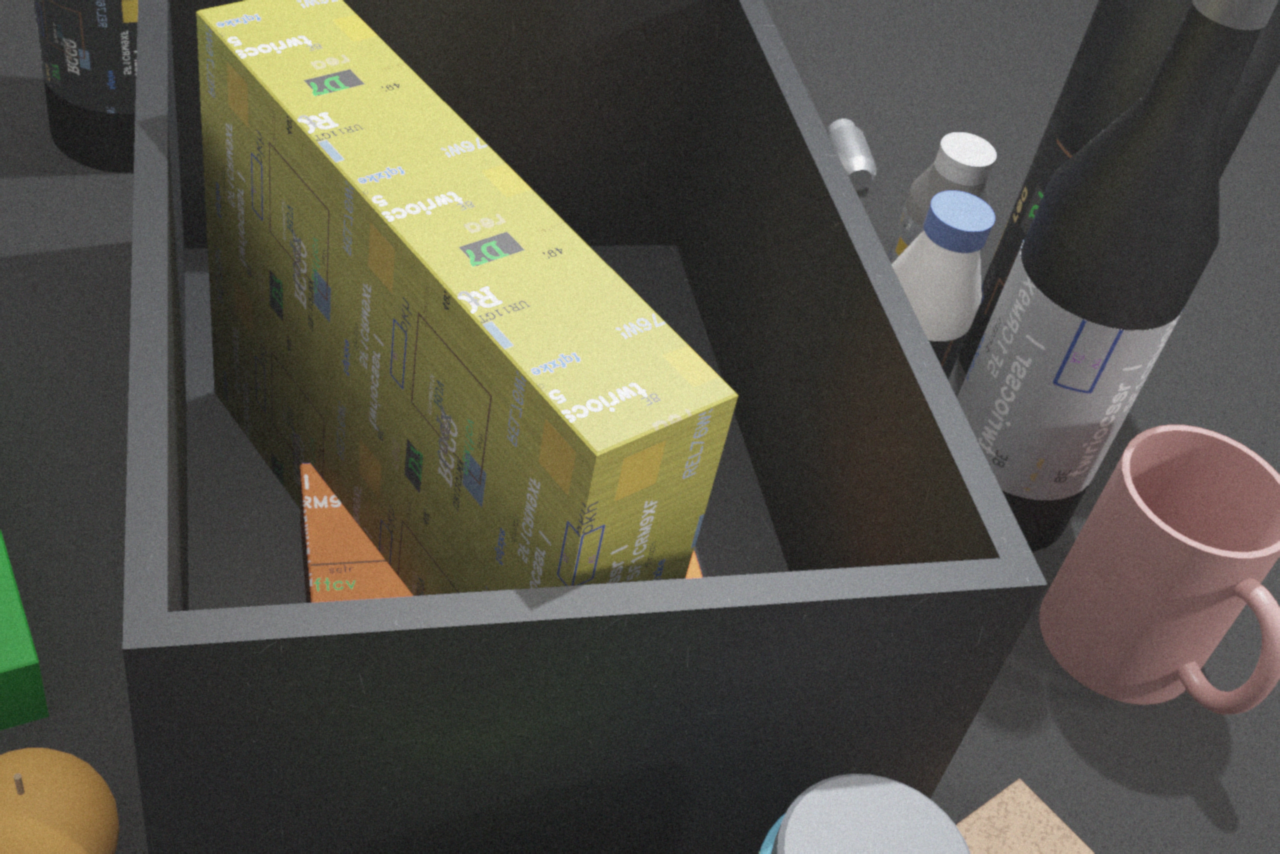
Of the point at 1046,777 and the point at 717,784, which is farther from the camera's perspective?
the point at 1046,777

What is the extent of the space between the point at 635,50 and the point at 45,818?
469mm

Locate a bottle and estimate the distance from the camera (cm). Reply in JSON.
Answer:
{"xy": [1106, 275], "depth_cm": 65.0}

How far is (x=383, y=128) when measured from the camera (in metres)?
0.574

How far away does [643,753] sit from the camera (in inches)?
21.73

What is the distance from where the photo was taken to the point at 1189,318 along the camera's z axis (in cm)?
93.4

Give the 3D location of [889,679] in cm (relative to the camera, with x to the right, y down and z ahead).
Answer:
(8.9, 9.0, 55.0)

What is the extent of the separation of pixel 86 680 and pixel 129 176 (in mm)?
343

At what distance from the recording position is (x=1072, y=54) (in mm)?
1142

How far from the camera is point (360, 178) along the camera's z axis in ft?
1.807

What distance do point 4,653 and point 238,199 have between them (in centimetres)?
20.3

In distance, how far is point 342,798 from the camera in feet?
1.746

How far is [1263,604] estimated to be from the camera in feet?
2.122

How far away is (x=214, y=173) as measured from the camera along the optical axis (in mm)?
655

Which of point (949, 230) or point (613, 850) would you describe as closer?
point (613, 850)

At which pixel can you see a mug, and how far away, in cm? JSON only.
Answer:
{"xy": [1164, 583], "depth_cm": 66.2}

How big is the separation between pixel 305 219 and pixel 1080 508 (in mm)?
432

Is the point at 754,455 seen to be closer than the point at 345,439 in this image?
No

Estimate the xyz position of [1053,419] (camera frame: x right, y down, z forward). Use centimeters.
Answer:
(18.9, -0.3, 70.7)
